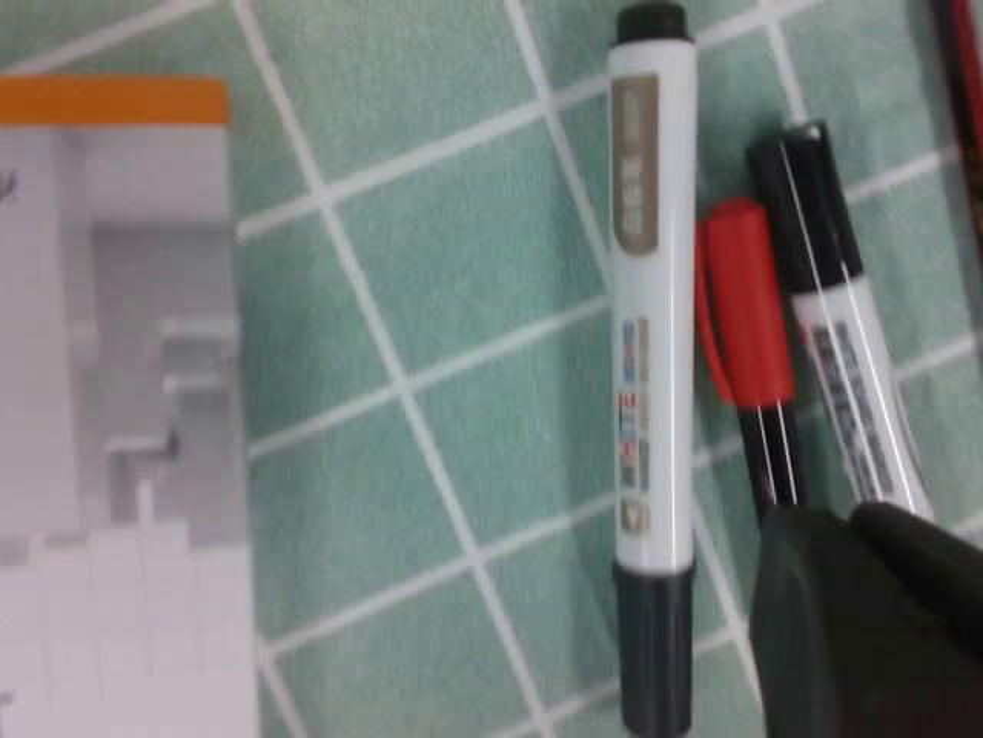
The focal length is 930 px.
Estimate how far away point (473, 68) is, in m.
0.173
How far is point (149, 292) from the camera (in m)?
0.155
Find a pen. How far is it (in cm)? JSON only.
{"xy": [653, 54], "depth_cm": 16.2}
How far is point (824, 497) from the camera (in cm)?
19.4
